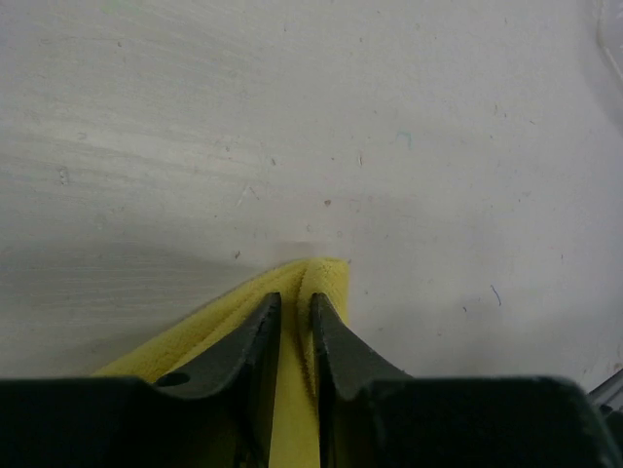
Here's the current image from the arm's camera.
**Question:** Measure the gap from the fingertips to the yellow cloth at 295,448.
**Answer:** Approximately 2.5 inches.

